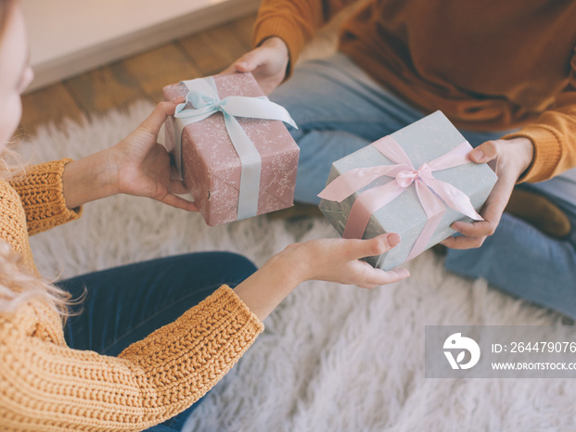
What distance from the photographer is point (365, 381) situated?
3.88 ft

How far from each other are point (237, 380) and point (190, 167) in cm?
54

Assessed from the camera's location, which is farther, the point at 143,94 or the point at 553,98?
the point at 143,94

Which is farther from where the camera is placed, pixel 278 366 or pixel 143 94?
pixel 143 94

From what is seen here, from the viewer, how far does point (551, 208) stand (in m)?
1.19

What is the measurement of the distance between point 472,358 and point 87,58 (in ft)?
4.74

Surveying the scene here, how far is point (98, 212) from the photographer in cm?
135

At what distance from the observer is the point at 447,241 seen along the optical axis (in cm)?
99

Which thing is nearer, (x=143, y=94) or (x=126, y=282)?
(x=126, y=282)

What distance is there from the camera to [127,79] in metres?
1.65

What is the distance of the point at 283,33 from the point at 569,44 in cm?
58

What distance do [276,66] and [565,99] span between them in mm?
590

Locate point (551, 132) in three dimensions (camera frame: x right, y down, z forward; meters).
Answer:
(0.49, -0.16, 0.94)

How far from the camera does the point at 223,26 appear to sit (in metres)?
1.80

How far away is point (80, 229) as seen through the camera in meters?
1.32

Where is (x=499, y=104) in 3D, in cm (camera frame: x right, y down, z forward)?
(48, -25, 114)

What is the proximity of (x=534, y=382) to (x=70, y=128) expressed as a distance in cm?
143

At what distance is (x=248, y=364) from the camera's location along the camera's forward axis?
3.86 feet

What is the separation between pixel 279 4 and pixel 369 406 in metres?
0.96

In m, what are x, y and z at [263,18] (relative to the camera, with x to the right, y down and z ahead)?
(-0.06, -0.46, 1.17)

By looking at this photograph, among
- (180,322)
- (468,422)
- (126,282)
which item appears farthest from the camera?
(468,422)

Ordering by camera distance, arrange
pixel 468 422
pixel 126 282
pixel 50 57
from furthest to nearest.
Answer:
1. pixel 50 57
2. pixel 468 422
3. pixel 126 282

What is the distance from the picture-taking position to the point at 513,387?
1.20 metres
